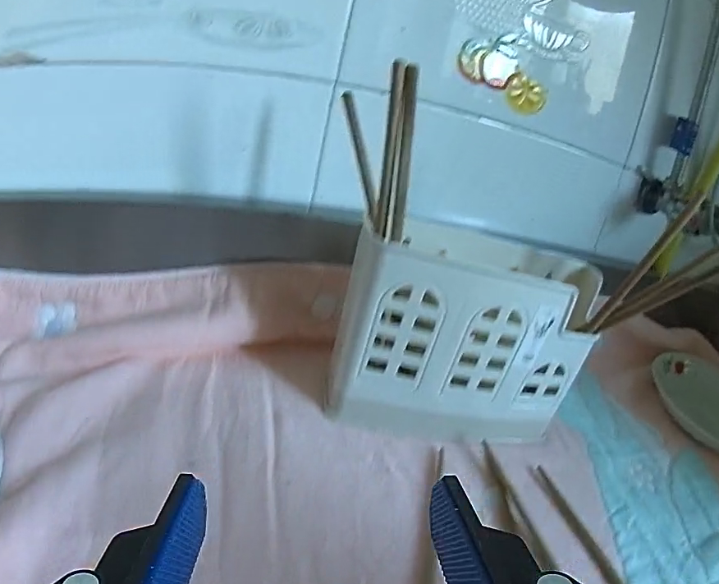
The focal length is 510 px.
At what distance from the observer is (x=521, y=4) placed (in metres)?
0.387

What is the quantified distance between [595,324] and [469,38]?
258 mm

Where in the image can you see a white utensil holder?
[456,353]

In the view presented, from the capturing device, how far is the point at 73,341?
0.349 meters

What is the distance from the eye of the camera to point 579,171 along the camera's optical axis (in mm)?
487

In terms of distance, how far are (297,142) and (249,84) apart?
6.3 centimetres

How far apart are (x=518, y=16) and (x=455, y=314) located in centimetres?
28.4

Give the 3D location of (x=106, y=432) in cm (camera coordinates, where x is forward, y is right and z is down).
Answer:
(29.1, -16.5, 8.8)

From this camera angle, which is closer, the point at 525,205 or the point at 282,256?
the point at 282,256

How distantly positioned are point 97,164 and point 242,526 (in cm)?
29.9

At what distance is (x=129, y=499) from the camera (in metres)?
0.252

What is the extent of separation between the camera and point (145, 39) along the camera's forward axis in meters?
0.327

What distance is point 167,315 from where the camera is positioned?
14.90 inches

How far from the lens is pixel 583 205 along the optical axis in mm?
509

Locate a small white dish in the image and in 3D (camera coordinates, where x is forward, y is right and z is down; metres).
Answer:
(711, 402), at (0.511, 0.445, 0.120)

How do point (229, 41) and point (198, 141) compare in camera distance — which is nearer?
point (229, 41)

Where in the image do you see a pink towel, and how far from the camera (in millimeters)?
[148,419], 314 millimeters

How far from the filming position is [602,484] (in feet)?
1.198

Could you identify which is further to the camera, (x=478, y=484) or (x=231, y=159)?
(x=231, y=159)

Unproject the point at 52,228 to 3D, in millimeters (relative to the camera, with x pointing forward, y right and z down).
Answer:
(351, -243, -58)
